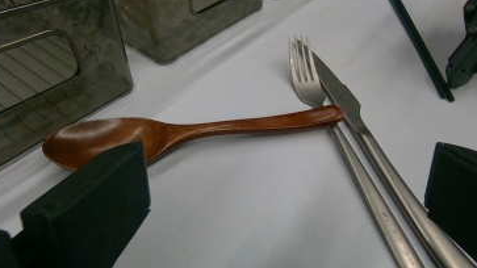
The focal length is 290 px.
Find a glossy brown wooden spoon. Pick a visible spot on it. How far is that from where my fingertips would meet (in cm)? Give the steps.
Where the fingertips would meet: pixel (285, 151), depth ≈ 11.4 cm
Glossy brown wooden spoon: pixel (72, 145), depth ≈ 15.8 cm
Ahead = object depth - fingertip depth = 15.8 - 11.4 = 4.4 cm
Right of the fingertips ≈ -11.5 cm
Down from the fingertips ≈ -0.1 cm
Distance = sqrt(ahead^2 + right^2 + down^2) = sqrt(4.4^2 + (-11.5)^2 + (-0.1)^2) = 12.3 cm
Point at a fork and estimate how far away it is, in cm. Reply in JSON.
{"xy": [309, 89], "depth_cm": 23.0}
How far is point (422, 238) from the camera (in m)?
0.156
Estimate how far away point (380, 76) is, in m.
0.260
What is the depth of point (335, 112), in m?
0.202
